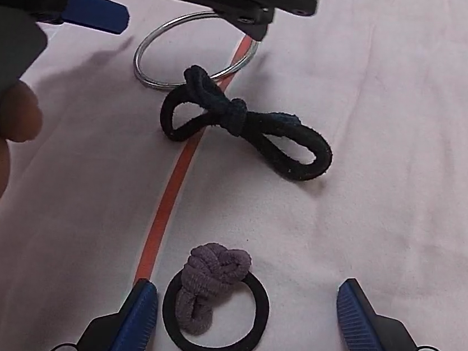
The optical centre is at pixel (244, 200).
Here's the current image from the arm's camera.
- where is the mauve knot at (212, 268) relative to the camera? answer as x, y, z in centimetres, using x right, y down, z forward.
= [-1.1, 1.9, 10.8]
